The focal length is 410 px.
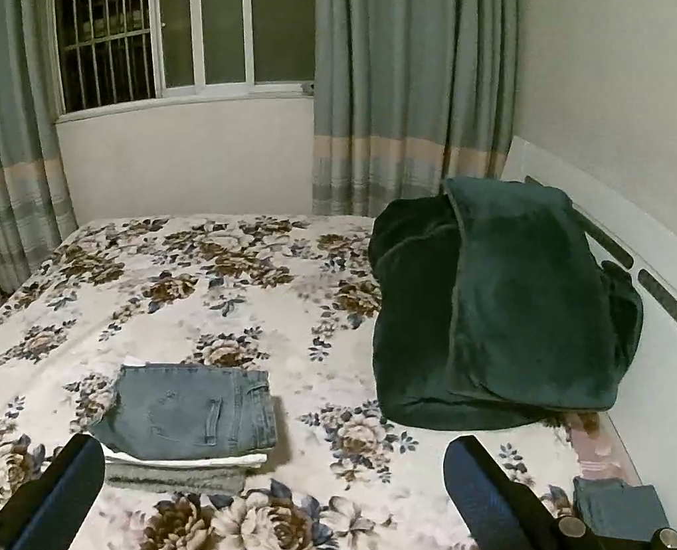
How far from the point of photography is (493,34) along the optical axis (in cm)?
152.0

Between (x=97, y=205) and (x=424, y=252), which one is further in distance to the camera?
(x=97, y=205)

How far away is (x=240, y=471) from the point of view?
0.701 m

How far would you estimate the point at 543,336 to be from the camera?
82.3cm

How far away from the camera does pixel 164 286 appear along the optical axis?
1258 millimetres

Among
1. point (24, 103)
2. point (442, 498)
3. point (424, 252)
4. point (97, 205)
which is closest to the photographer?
point (442, 498)

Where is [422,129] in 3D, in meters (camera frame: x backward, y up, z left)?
(-1.770, 0.660, -0.394)

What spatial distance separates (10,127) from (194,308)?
1568mm

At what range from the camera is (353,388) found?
95.8 centimetres

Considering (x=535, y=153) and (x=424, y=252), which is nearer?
(x=424, y=252)

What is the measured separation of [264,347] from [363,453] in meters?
0.400

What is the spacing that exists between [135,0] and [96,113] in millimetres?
672

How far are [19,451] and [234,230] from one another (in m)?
1.158

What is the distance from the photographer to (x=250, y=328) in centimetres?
111.2

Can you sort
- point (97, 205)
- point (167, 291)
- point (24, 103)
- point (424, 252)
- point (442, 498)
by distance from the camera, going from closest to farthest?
point (442, 498)
point (424, 252)
point (167, 291)
point (24, 103)
point (97, 205)

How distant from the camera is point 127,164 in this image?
5.994 feet

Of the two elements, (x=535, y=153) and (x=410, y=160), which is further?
(x=410, y=160)

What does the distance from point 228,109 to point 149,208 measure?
0.668 m

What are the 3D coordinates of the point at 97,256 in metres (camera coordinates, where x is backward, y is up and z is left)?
(-1.424, 0.092, 0.938)

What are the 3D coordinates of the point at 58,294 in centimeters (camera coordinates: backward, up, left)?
(-119.2, -4.7, 96.9)

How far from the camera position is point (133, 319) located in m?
1.104

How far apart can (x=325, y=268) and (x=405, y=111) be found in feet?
2.801

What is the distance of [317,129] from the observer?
1.748 m
